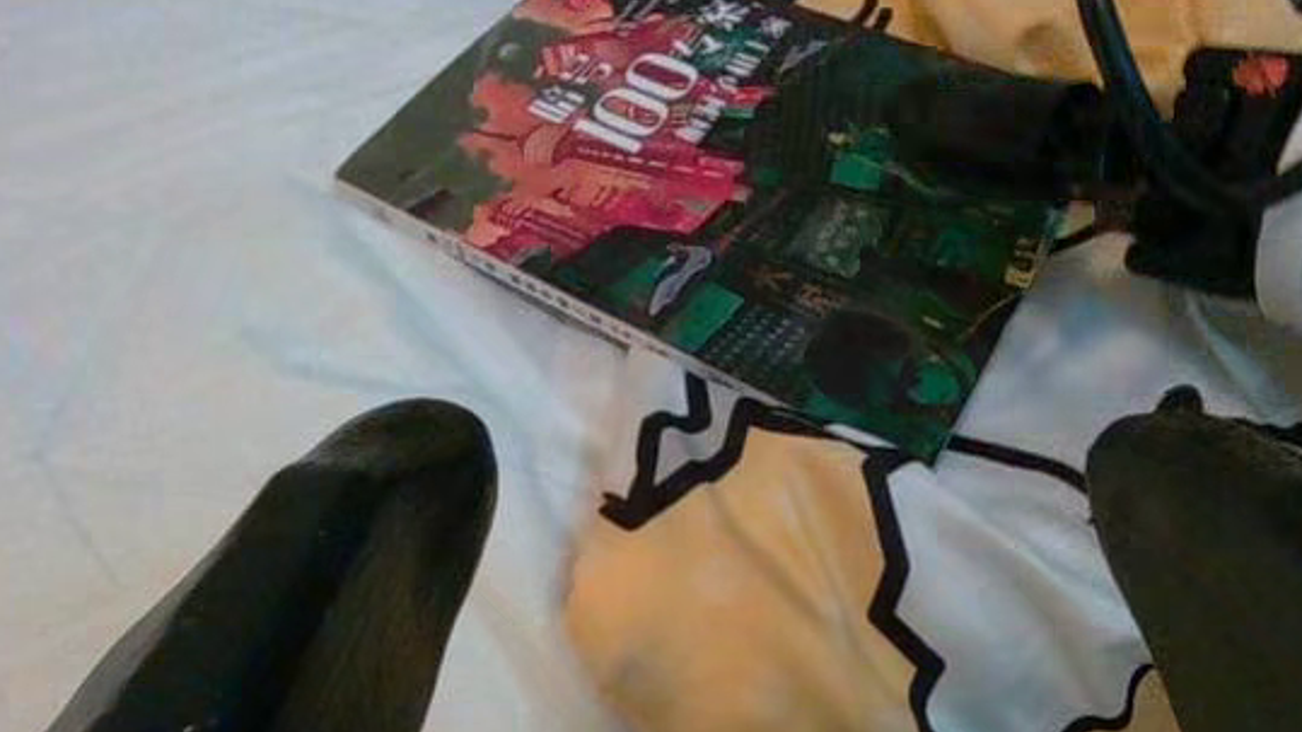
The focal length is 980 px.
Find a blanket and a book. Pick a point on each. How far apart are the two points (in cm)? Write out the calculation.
Blanket: at (793, 597), depth ≈ 22.4 cm
Book: at (660, 150), depth ≈ 30.5 cm
Difference in the image plane ≈ 12.4 cm
Depth difference = 30.5 - 22.4 = 8.1 cm
Distance = √(difference in the image plane² + depth difference²) = √(12.4² + 8.1²) = 14.8 cm
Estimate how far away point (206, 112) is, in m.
0.314
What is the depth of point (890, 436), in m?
0.251
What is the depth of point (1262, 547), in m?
0.073
